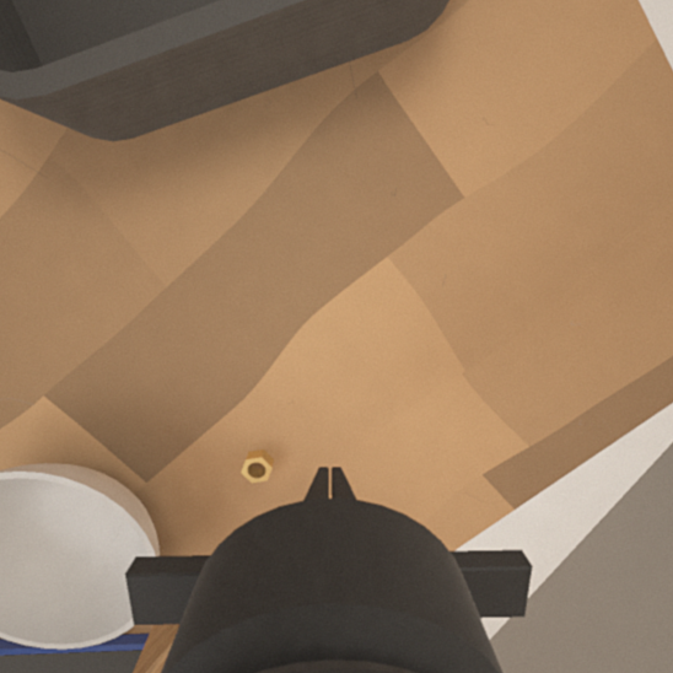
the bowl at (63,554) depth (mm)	178
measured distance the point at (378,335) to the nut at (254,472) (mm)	88
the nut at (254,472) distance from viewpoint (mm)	171
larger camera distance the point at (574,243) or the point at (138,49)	point at (574,243)
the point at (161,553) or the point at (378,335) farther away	point at (161,553)
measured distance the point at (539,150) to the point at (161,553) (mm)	256
